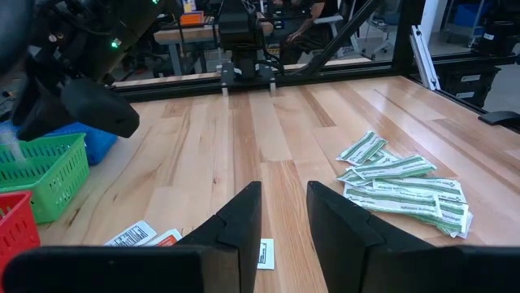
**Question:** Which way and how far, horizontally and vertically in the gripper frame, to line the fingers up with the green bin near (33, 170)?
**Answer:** 31.3 cm left and 8.9 cm down

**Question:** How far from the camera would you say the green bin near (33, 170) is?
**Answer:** 34.5 cm

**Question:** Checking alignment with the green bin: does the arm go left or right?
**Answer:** Left

